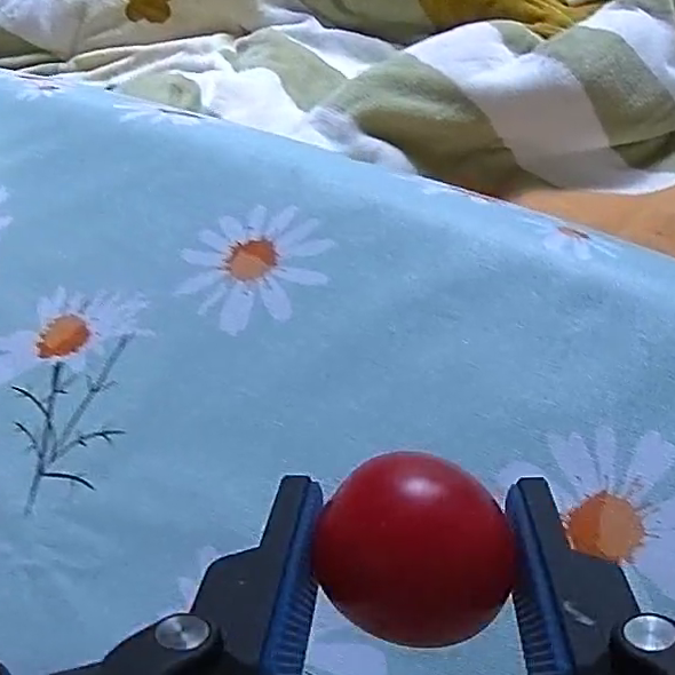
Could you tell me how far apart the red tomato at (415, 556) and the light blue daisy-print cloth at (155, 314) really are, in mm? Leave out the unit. 165
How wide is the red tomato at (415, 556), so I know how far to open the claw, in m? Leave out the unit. 0.032
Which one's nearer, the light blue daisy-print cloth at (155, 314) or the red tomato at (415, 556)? red tomato
